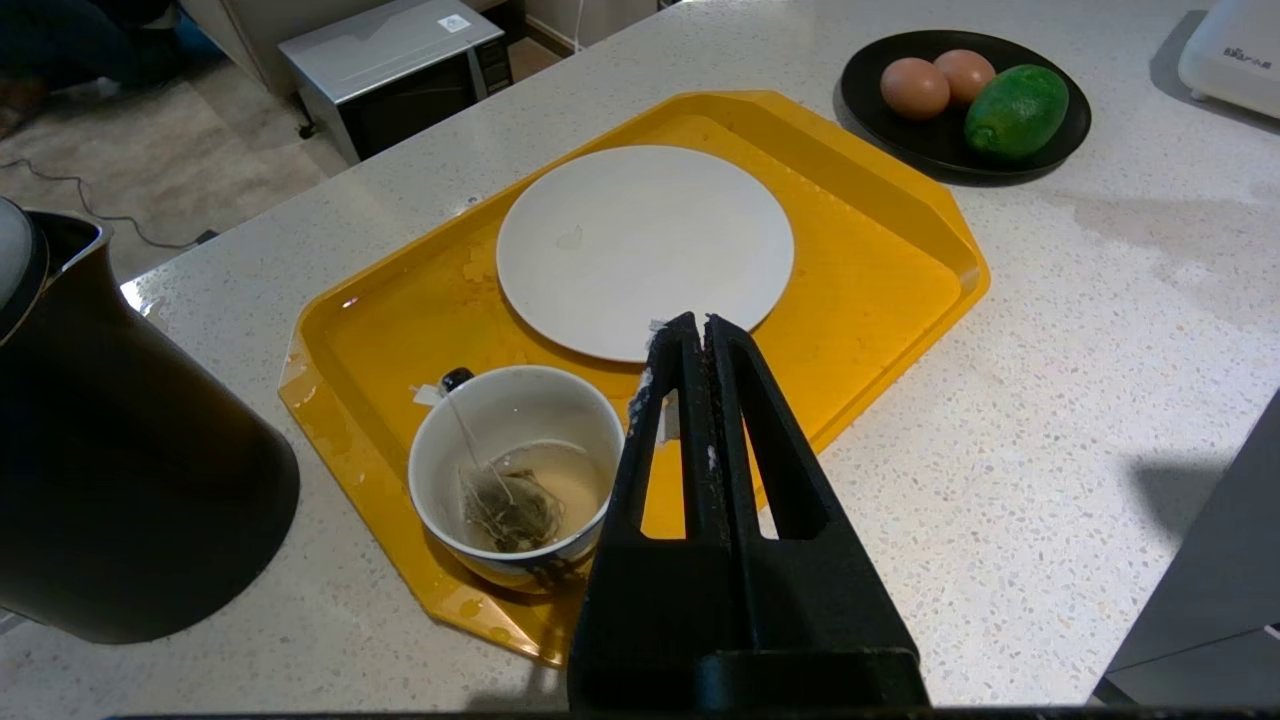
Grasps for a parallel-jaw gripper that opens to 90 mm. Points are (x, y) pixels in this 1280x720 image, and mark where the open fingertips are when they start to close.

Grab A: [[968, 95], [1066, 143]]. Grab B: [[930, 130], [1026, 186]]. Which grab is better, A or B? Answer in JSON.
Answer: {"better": "A", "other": "misses"}

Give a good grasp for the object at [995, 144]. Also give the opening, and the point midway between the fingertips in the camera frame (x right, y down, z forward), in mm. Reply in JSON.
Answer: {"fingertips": [[959, 118], [1069, 121]], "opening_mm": 85, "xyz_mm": [288, -193, 503]}

